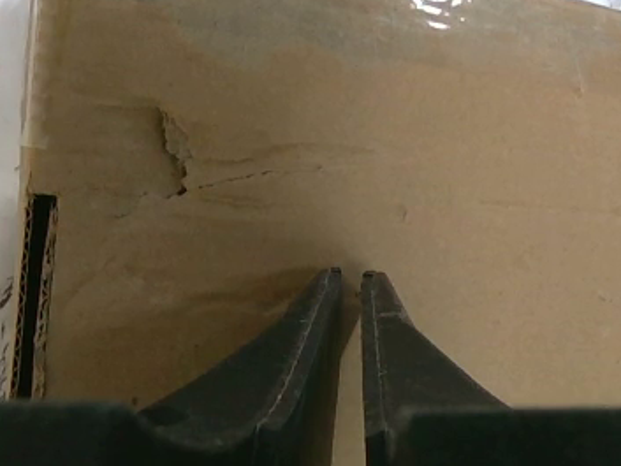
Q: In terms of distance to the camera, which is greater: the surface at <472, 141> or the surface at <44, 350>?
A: surface at <472, 141>
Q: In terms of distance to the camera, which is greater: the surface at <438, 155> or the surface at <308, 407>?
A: surface at <438, 155>
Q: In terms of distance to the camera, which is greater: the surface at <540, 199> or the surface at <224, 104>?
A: surface at <540, 199>
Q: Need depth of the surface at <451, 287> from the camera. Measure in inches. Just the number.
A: 6.5
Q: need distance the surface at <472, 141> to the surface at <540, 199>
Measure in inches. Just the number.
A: 1.0
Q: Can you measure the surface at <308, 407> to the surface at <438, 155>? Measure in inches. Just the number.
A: 3.8
